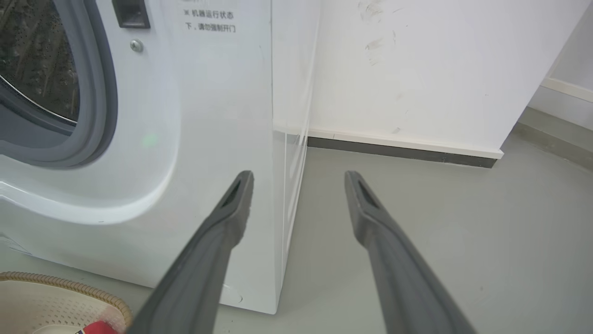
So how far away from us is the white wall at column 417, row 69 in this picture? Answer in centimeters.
Approx. 66.4 centimeters.

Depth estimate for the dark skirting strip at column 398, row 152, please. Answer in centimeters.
Approx. 83.1 centimeters.

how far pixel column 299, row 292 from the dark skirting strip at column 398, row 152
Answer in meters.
Approx. 0.604 meters.

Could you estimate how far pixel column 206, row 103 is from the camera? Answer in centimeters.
Approx. 15.9 centimeters.

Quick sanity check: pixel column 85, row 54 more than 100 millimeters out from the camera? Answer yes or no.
Yes.

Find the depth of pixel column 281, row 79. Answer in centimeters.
Approx. 17.2 centimeters.

